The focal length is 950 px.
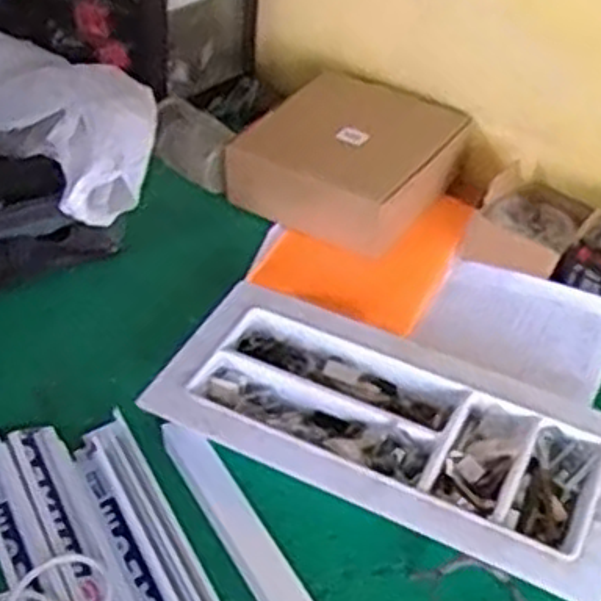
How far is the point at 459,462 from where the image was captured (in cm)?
102.6

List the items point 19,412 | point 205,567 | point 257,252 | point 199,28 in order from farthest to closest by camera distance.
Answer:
1. point 199,28
2. point 257,252
3. point 19,412
4. point 205,567

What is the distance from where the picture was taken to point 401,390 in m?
1.10

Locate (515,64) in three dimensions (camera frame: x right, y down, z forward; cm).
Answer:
(28.2, -31.3, 130.9)

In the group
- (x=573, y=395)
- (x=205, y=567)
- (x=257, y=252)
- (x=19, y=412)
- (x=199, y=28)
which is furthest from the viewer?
(x=199, y=28)

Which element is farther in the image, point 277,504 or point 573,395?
point 573,395

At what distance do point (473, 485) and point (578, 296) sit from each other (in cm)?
33.9

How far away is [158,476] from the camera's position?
3.228ft

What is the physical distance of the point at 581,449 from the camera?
41.09 inches

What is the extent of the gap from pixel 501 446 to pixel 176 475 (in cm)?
34.8

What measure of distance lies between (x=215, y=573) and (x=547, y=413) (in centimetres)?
41.5

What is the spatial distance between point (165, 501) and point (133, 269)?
1.108 ft

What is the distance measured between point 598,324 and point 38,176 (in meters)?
0.73

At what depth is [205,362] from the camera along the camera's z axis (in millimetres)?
1068

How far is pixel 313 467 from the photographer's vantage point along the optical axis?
38.49 inches

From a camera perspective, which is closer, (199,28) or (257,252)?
(257,252)

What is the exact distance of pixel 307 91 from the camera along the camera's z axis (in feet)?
4.53

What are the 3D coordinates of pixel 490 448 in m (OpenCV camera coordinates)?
(0.200, 0.158, 1.038)

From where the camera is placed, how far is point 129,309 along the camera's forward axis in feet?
3.71

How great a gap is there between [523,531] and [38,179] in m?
0.72

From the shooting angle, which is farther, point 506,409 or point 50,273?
point 50,273

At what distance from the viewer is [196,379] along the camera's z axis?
104.7cm

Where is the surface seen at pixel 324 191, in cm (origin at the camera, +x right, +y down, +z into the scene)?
(3.1, -14.8, 130.9)
